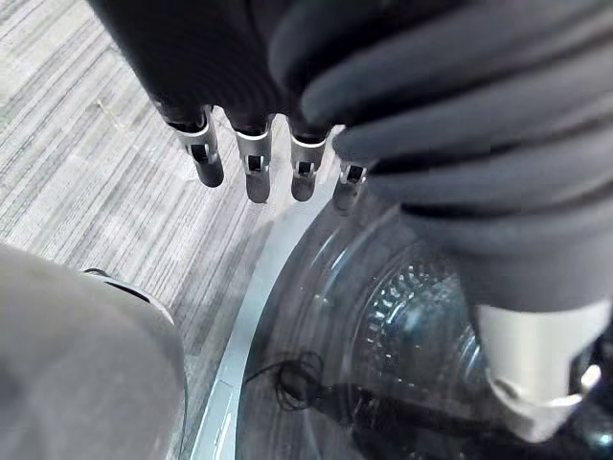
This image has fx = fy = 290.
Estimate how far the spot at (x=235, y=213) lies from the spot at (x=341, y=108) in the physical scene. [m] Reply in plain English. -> The distance of the spot at (x=341, y=108) from the spot at (x=235, y=213) is about 0.569 metres.
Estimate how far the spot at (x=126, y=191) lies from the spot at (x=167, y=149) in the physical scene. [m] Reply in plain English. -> The distance of the spot at (x=167, y=149) from the spot at (x=126, y=191) is about 0.110 metres.
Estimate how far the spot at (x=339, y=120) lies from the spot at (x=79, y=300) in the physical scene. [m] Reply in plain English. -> The distance of the spot at (x=79, y=300) from the spot at (x=339, y=120) is about 0.170 metres.
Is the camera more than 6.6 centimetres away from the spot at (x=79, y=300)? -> yes
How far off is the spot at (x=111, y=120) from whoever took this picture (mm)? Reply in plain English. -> The estimated depth of the spot at (x=111, y=120) from the camera is 528 millimetres.
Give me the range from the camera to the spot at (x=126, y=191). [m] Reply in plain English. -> The spot at (x=126, y=191) is at a depth of 0.517 metres.
